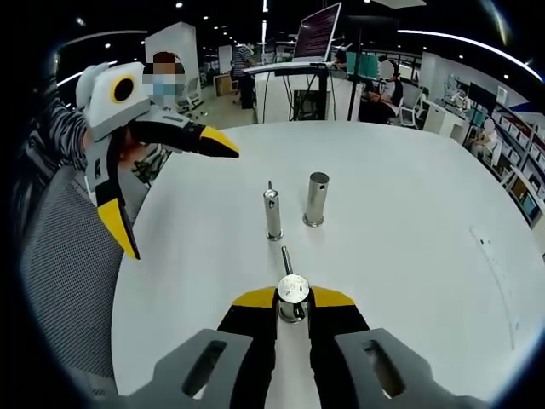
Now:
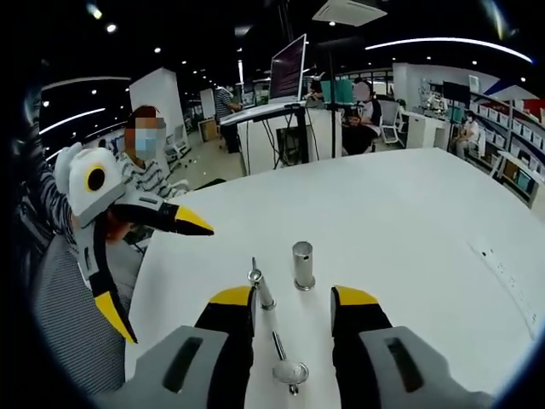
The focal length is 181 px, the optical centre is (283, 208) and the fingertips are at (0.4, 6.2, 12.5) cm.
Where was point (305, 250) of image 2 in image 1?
[322, 180]
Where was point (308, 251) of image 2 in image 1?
[325, 181]
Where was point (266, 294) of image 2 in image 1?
[276, 222]
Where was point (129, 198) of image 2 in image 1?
[151, 116]
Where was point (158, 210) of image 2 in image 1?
[183, 127]
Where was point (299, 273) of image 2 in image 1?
[311, 205]
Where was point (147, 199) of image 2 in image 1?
[172, 118]
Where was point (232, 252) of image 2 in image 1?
[246, 184]
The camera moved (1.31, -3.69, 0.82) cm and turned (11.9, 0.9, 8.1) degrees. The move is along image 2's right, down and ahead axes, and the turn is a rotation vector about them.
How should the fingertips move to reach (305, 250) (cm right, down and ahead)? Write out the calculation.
Match in image 1: (322, 180)
Lens distortion: too large to triangulate
Depth ≈ 16.8 cm
Right of the camera ≈ 2.2 cm
Down from the camera ≈ 4.0 cm
From the fingertips = (right, down, depth) − fingertips = (2.2, 4.0, 16.8) − (0.4, 6.2, 12.5) = (1.8, -2.2, 4.3) cm
If I closed now, would that point be between the fingertips? no
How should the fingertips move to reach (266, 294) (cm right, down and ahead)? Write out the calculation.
Match in image 1: (276, 222)
Lens distortion: too large to triangulate
Depth ≈ 16.2 cm
Right of the camera ≈ -1.7 cm
Down from the camera ≈ 8.4 cm
From the fingertips = (right, down, depth) − fingertips = (-1.7, 8.4, 16.2) − (0.4, 6.2, 12.5) = (-2.1, 2.2, 3.7) cm
If I closed now, would that point be between the fingertips? no
